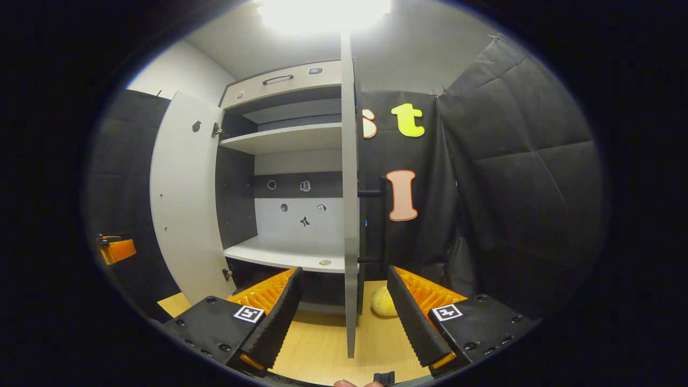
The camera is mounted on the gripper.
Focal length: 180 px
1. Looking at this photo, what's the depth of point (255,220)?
84.0 centimetres
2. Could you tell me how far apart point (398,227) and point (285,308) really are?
85.3 centimetres
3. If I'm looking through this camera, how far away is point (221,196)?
57.0 centimetres
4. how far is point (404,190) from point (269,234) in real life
76.7 centimetres
